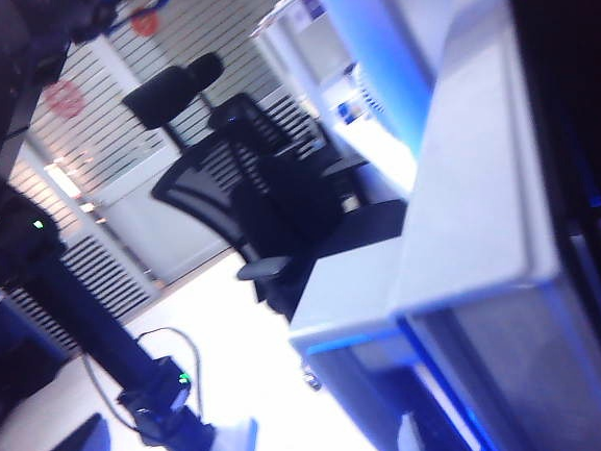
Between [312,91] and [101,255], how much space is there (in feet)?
5.60

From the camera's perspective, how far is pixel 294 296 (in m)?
1.19

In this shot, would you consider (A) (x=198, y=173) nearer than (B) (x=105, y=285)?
Yes

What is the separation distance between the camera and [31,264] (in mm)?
499

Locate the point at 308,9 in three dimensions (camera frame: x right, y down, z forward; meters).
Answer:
(0.022, -0.557, 1.236)

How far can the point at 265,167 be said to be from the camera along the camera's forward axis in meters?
1.25

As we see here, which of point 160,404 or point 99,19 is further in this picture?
point 160,404

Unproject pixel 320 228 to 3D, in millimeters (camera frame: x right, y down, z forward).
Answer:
(54, 8, 1277)

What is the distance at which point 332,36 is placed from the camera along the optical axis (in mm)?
1265

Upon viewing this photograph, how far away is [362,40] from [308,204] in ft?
2.56

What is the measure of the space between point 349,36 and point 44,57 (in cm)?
29.3

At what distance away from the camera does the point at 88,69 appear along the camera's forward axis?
219.6 centimetres

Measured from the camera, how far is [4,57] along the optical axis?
358 mm

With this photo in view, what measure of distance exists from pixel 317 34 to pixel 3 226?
985mm

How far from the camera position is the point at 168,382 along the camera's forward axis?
58.4cm

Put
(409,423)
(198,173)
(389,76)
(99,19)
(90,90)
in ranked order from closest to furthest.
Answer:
(409,423) → (99,19) → (389,76) → (198,173) → (90,90)

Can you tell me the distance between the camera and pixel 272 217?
1.25 m

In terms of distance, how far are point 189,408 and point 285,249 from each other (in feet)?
2.18

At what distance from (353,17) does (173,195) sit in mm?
811

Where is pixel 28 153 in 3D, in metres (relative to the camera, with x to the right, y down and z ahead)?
(-1.310, -0.346, 2.296)

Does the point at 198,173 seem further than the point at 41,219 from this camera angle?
Yes

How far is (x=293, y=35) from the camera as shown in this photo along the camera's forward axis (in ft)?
4.13

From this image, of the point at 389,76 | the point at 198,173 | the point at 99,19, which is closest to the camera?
the point at 99,19
